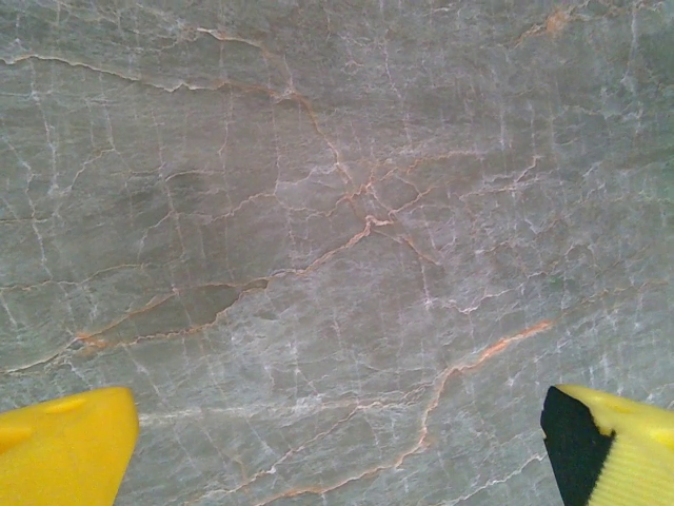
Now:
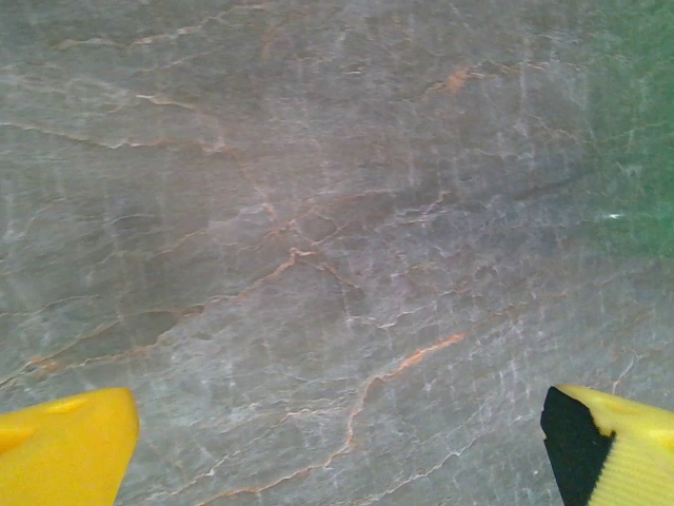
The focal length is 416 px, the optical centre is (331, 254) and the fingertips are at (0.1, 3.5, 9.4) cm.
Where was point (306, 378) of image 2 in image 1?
[379, 367]
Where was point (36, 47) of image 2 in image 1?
out of view
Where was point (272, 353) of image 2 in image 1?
[342, 337]
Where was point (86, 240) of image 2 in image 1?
[139, 199]
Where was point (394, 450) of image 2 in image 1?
[471, 452]
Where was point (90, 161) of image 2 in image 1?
[143, 106]
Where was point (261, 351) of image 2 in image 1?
[330, 334]
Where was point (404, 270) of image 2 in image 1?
[490, 246]
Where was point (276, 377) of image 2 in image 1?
[346, 365]
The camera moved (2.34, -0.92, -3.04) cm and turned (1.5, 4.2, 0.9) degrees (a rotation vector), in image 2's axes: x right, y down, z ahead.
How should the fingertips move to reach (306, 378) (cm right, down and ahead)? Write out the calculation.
In image 1: (379, 367)
Lens distortion: small
With the camera's turn undone = (379, 367) rotated by (-1.5, -4.2, -0.9) degrees = (350, 378)
Disparity in x = 350 - 306 = 44 px
Pixels from centre = 350 - 331 = 19 px
Depth = (focal length · move right - pixels from centre · move ahead) / disparity = (416 · 2.34 - 19 · (-3.04)) / 44 = (973.44 - (-57.76)) / 44 = 1031.2 / 44 = 23.4 cm
Right of the camera = (x - centre x) · depth / focal length = (306 - 331) · 23.4 / 416 = -1.4 cm
Down from the camera = (y - centre y) · depth / focal length = (378 - 254) · 23.4 / 416 = 7.0 cm
Offset = (right, down, depth) - fingertips = (-1.4, 7.0, 23.4) - (0.1, 3.5, 9.4) = (-1.5, 3.5, 14.0) cm
If I closed now, would that point be between the fingertips? no
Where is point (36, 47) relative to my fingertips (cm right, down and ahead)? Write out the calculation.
In image 1: out of view, so can't triangulate
Depth ≈ 16.6 cm
Right of the camera ≈ -12.0 cm
Down from the camera ≈ -8.3 cm
Offset = (right, down, depth) - fingertips = (-12.0, -8.3, 16.6) - (0.1, 3.5, 9.4) = (-12.1, -11.8, 7.2) cm
If I closed now, would that point be between the fingertips? no
